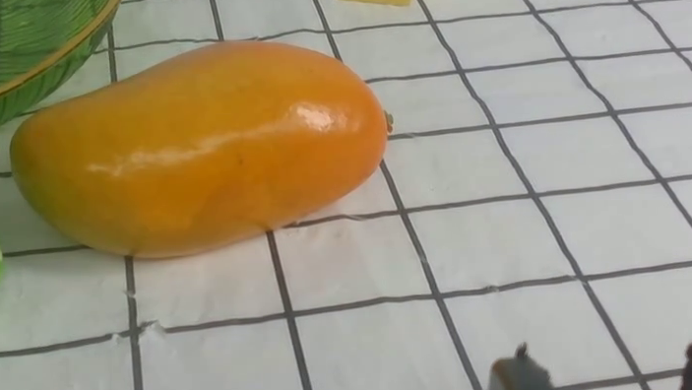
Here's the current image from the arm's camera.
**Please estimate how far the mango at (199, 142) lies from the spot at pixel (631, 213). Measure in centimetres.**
Approx. 15.5 cm.

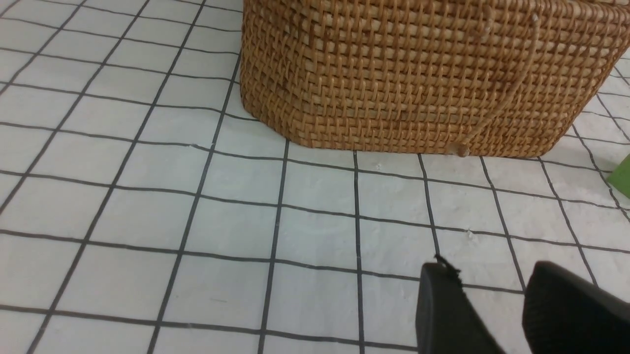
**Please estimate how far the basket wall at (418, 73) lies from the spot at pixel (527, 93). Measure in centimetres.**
Approx. 7.9 cm.

